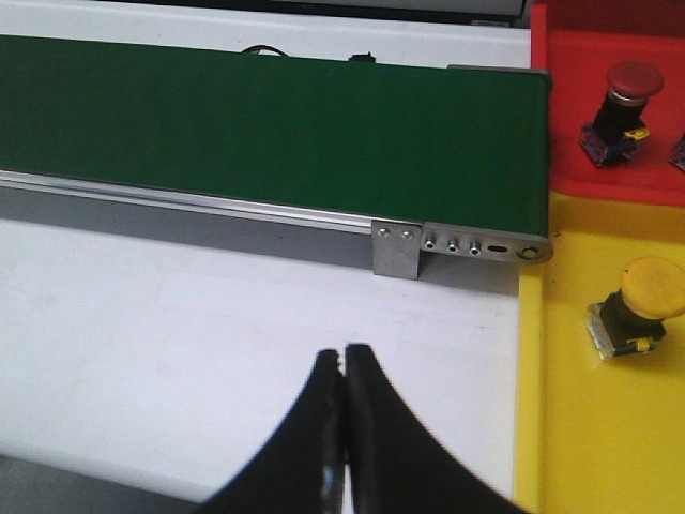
What is the true 3D distance from the spot at 288,373 to the spot at 465,218? Round it. -> 6 inches
Now find how far the spot at 201,435 is from the spot at 482,451. Round it. -> 7 inches
i need the depth for the spot at 498,296
Round it. -> 15 inches
How much distance separates the camera from the spot at 201,435? Round it. -> 14 inches
